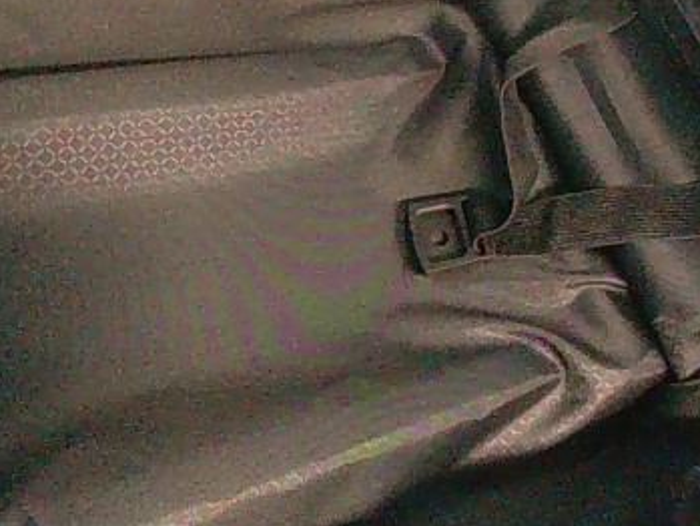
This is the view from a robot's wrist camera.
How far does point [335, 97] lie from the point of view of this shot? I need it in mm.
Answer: around 307 mm
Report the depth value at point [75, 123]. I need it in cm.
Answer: around 26.0 cm
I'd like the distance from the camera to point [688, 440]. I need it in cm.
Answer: around 29.4 cm
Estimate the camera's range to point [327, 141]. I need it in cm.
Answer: around 30.3 cm
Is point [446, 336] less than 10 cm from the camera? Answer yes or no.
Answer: no
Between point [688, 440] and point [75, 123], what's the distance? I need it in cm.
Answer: around 24.8 cm
